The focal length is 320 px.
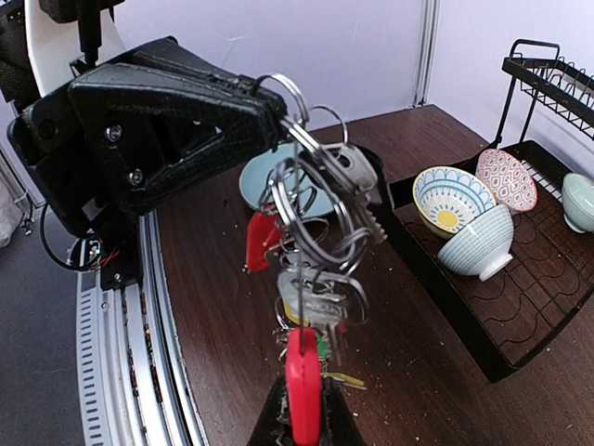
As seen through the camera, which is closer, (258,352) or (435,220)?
(258,352)

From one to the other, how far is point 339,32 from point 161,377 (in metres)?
0.698

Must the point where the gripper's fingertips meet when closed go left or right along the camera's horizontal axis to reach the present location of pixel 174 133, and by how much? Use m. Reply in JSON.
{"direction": "left", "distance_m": 0.054}

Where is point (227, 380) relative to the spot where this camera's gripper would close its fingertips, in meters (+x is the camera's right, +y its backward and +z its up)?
(-0.083, -0.221, -0.124)

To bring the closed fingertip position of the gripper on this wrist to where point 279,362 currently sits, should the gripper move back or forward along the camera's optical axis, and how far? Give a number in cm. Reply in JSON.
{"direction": "forward", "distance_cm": 23.5}

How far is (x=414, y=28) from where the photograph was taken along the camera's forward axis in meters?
0.646

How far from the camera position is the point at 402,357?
321mm

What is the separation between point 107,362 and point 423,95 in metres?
0.903

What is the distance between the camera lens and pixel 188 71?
0.097 metres

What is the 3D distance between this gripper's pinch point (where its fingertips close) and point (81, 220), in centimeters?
11.6

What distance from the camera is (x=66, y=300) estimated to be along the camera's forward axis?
37.8 centimetres

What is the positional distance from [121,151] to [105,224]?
14.31 inches

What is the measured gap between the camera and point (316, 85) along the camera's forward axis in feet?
2.182

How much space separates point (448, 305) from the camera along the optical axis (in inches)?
12.48

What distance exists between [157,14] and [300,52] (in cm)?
30.1

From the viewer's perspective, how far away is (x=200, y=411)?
287mm

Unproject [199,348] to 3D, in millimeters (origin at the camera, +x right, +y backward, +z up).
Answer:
(-121, -340, -153)

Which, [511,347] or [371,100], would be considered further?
[371,100]

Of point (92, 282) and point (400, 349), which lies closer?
point (400, 349)

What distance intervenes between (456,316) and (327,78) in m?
0.564

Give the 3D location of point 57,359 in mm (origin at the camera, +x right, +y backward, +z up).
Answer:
(-335, -312, -191)

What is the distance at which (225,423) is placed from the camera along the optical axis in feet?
0.914

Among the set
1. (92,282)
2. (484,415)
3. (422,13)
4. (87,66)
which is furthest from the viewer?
(422,13)

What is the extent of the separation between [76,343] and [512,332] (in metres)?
0.563

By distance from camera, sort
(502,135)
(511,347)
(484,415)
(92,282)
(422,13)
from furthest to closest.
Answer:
1. (422,13)
2. (502,135)
3. (92,282)
4. (511,347)
5. (484,415)

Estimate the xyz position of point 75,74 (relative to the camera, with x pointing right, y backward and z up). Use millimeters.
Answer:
(-104, -108, 67)

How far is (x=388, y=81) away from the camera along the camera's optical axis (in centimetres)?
72.7
